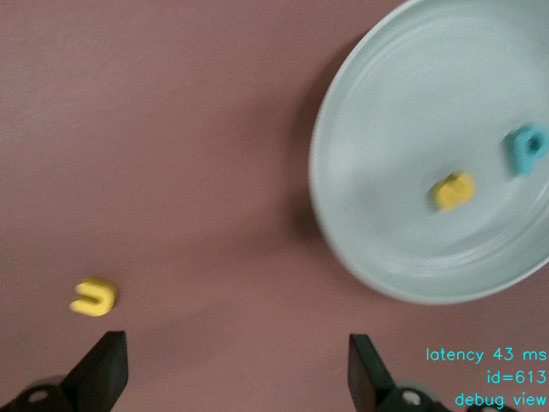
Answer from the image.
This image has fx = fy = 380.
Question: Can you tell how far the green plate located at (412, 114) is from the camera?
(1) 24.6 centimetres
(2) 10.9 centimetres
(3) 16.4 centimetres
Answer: (1)

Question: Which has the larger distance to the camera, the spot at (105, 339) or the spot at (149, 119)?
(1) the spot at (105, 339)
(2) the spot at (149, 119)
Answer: (2)

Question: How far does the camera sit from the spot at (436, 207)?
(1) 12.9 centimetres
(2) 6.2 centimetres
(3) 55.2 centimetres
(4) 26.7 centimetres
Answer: (4)

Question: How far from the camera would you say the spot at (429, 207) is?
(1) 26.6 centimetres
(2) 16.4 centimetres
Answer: (1)

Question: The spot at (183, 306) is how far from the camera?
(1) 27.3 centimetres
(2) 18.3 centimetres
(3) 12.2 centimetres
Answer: (1)

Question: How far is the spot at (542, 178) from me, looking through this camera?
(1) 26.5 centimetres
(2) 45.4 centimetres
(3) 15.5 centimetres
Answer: (1)

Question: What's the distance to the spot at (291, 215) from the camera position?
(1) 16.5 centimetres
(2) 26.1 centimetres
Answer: (2)

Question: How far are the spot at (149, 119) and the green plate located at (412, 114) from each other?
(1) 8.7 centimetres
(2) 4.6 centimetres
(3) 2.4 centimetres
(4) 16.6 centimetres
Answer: (4)

